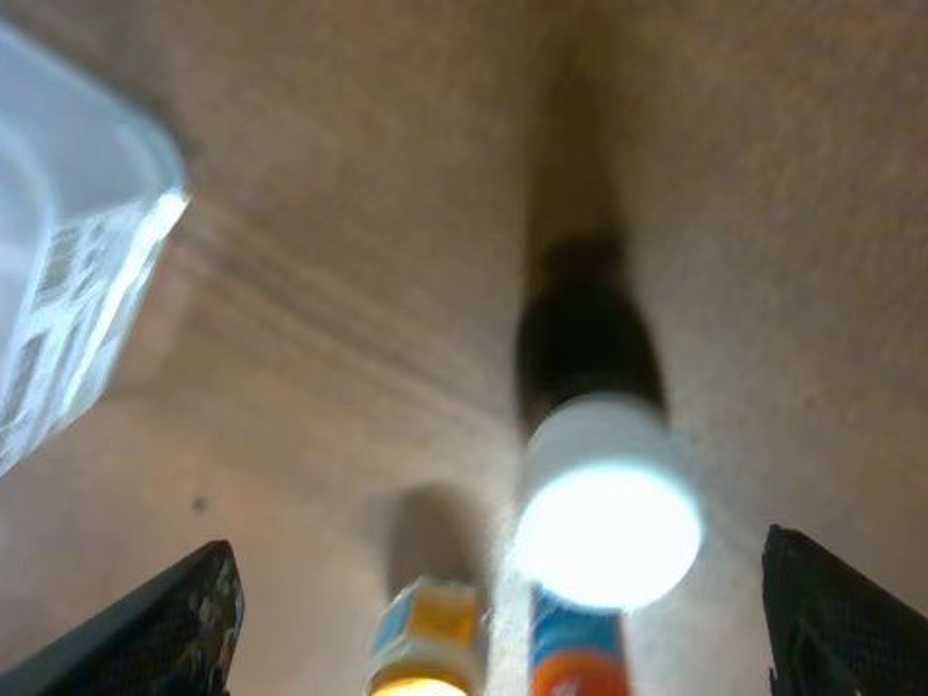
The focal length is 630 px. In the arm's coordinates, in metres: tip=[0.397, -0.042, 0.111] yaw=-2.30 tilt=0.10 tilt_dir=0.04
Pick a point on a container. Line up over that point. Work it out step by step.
Container: pixel (24, 176)
Where the gripper would land: (504, 327)
Gap right in the image ≈ -0.089 m
Gap up in the image ≈ 0.055 m
Image right, in the arm's axes = (cos(yaw), sin(yaw)) = (cos(-2.30), sin(-2.30)) = (-0.666, -0.746)
Image up, in the arm's axes = (-sin(yaw), cos(yaw)) = (0.746, -0.666)
Move = gap right · image right + gap up · image up = -0.089 · (-0.666, -0.746) + 0.055 · (0.746, -0.666) = (0.100, 0.030) m
Goal = tip + move = (0.397, -0.042) + (0.100, 0.030) = (0.497, -0.012) m
Length of the move = √(0.100² + 0.030²) = 0.104 m
Lined up already (within 0.02 m)? 0.104 ≥ 0.02, so no
